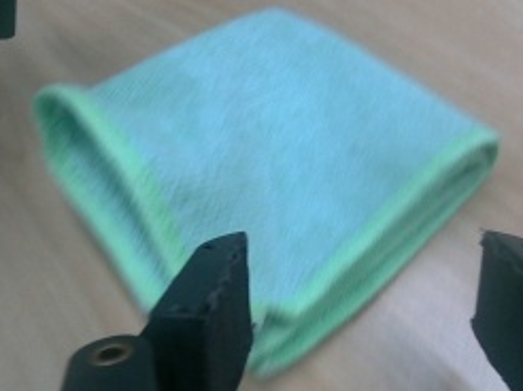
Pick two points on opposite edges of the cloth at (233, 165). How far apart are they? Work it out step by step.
Physical size ≈ 12.5 cm
Opposite edges: (121, 278), (354, 45)
Size in pixels = √((354 - 121)² + (278 - 45)²) = 330 px
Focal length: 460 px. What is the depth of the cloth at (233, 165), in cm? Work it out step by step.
Distance from the camera = focal length × physical size / size in pixels = 460 × 12.5 / 330 = 17.4 cm
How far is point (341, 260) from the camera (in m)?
0.146
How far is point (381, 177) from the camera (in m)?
0.160
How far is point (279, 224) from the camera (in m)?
0.158
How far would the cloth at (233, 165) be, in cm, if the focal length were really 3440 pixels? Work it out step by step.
Distance from the camera = focal length × physical size / size in pixels = 3440 × 12.5 / 330 = 130.3 cm
